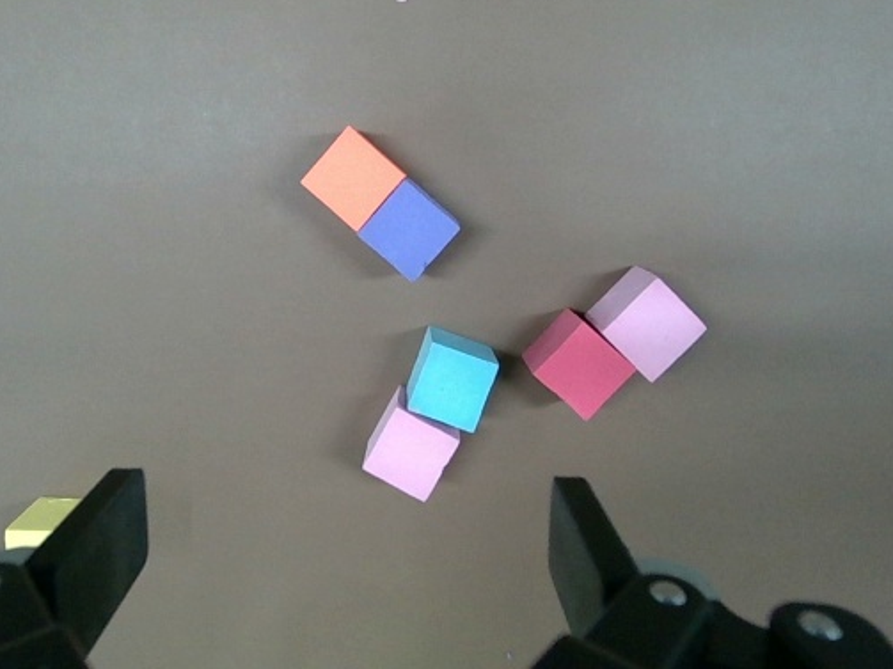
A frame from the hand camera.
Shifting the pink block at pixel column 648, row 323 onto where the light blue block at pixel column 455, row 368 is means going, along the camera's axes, 154 mm to the left, 37 mm down and 11 mm forward.
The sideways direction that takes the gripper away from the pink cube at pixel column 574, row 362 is left.
